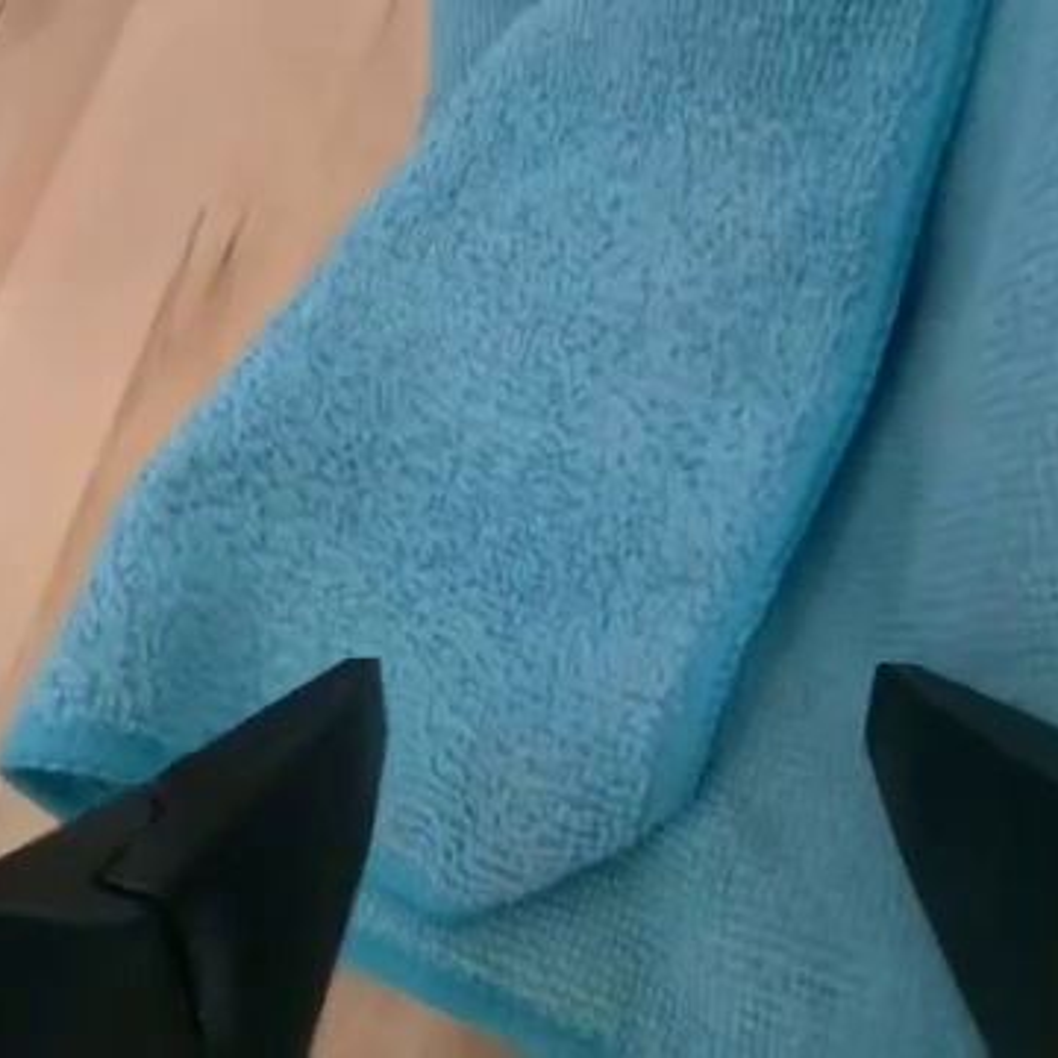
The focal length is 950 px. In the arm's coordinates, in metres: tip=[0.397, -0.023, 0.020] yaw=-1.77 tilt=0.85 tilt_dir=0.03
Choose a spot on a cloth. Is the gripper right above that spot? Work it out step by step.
Cloth: at (700, 927)
Spot straight below the gripper: (669, 751)
Offset right in the image ≈ 0.002 m
Offset up in the image ≈ -0.022 m
Image right, in the arm's axes = (cos(yaw), sin(yaw)) = (cos(-1.77), sin(-1.77)) = (-0.198, -0.980)
Image up, in the arm's axes = (-sin(yaw), cos(yaw)) = (0.980, -0.198)
Move = offset right × image right + offset up × image up = 0.002 × (-0.198, -0.980) + (-0.022) × (0.980, -0.198) = (-0.022, 0.002) m
Target = tip + move = (0.397, -0.023) + (-0.022, 0.002) = (0.375, -0.021) m
Distance to move = √((-0.022)² + 0.002²) = 0.022 m
Lined up (within 0.02 m)? 0.022 ≥ 0.02, so no
